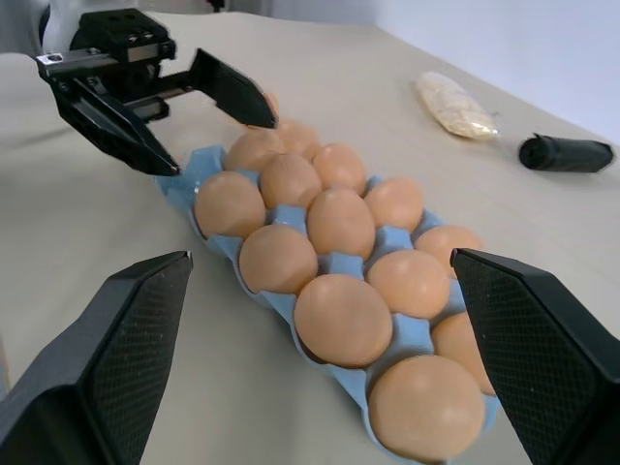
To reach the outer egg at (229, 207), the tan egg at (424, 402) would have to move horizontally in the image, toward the left.
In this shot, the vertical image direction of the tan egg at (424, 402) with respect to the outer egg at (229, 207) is down.
